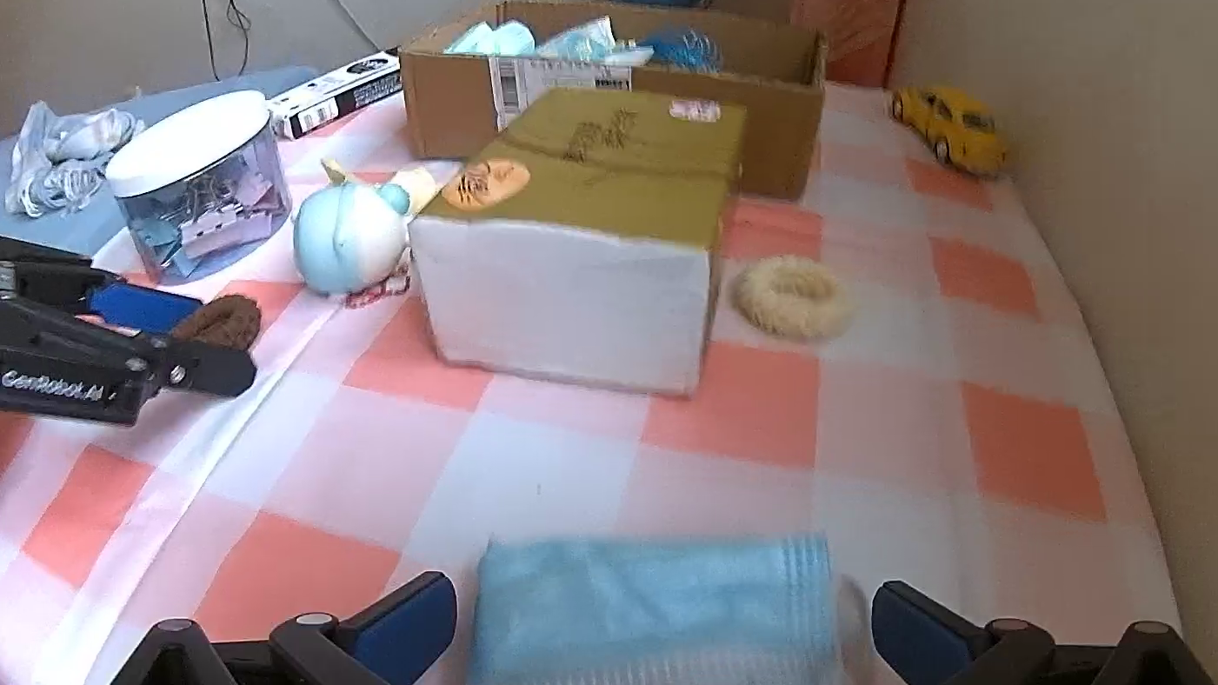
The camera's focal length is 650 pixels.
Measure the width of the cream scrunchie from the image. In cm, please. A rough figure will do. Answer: 5
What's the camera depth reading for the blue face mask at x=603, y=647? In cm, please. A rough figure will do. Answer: 11
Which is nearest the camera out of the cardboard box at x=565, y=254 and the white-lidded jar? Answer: cardboard box
